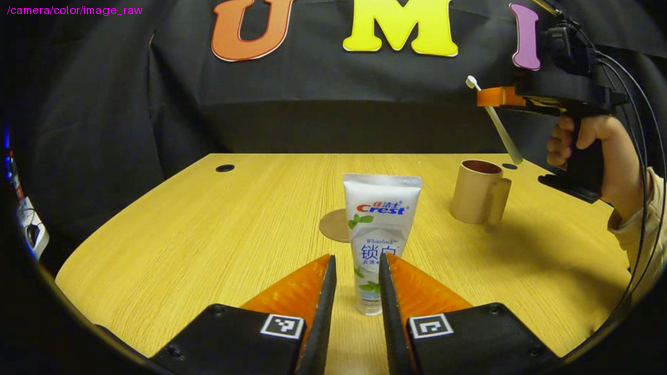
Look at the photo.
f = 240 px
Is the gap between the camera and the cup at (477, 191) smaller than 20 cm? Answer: nope
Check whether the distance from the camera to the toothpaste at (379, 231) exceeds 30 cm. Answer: nope
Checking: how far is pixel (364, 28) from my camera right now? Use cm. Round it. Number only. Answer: 49
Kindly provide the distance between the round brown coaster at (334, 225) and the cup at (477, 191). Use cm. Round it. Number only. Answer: 22
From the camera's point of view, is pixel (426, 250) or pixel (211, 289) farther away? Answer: pixel (426, 250)
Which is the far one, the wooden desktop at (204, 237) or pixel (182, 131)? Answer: pixel (182, 131)
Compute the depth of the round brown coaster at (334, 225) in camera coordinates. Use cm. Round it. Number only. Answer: 35
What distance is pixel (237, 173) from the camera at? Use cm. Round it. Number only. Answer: 55
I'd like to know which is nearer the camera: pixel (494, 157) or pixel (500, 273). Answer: pixel (500, 273)
